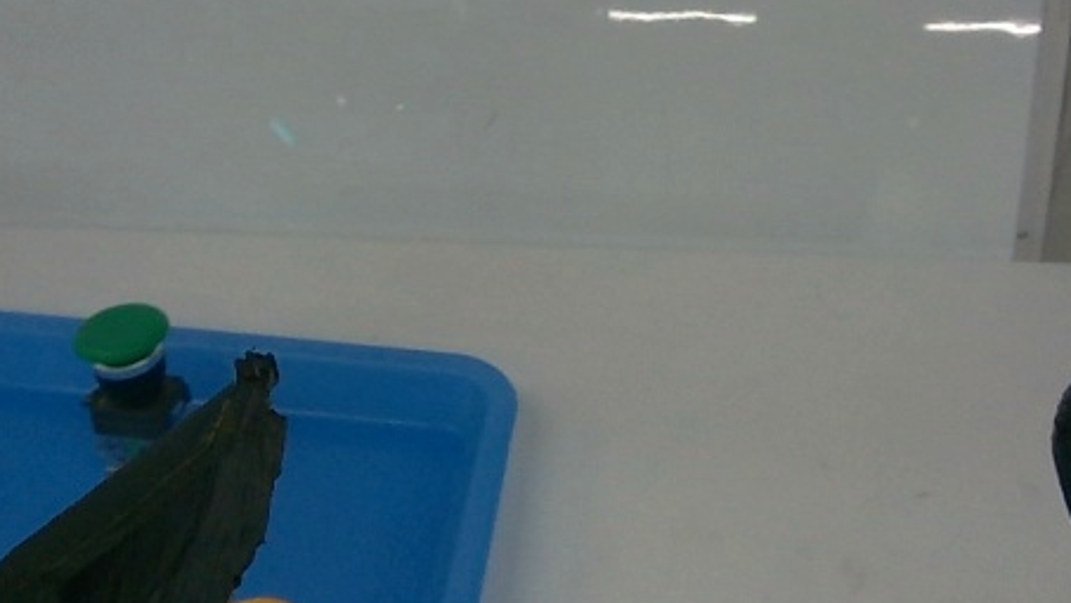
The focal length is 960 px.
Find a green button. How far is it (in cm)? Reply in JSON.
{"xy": [124, 334], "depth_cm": 40.5}
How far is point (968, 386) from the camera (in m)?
0.52
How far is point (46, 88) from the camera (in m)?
0.62
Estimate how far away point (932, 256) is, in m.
0.65
